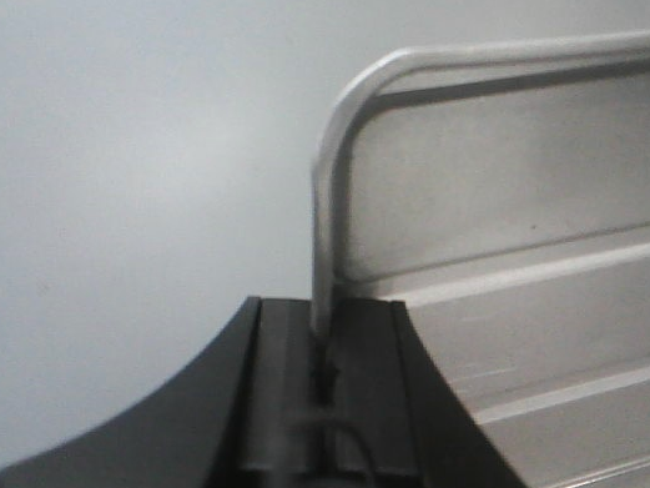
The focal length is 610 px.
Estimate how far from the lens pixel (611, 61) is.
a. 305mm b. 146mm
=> b
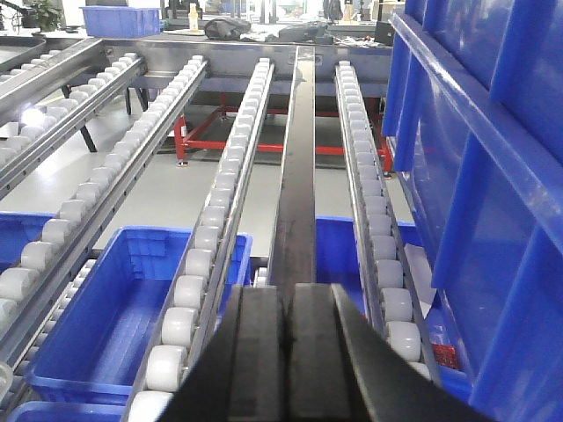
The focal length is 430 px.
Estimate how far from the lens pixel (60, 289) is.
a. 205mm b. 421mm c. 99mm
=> b
